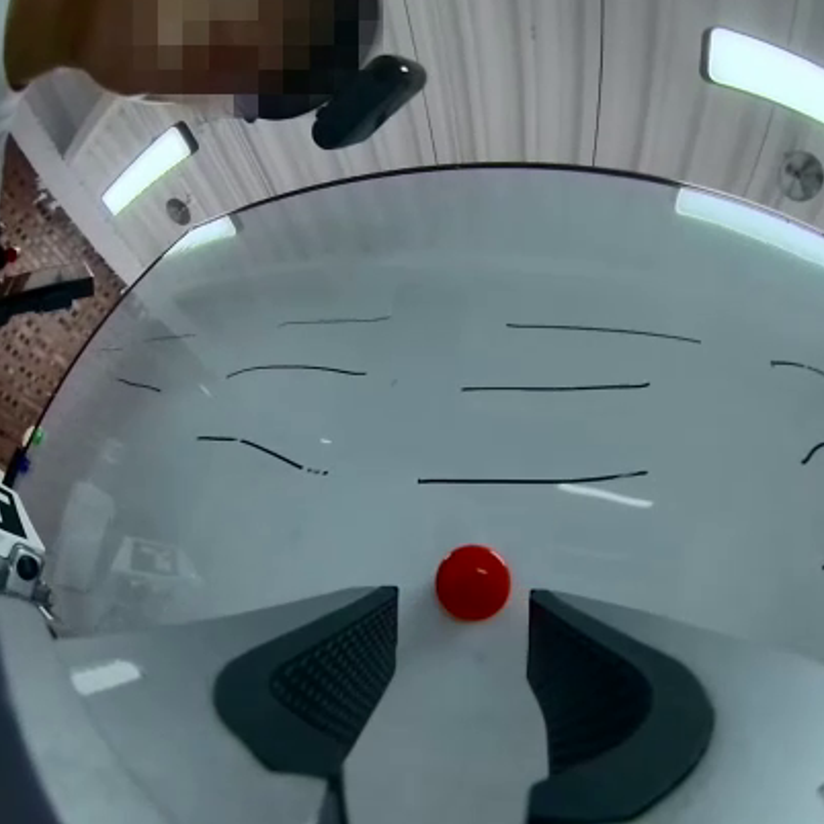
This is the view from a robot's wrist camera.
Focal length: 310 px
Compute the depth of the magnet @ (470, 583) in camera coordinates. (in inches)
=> about 4.5 in
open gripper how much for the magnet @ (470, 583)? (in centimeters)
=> about 3.0 cm
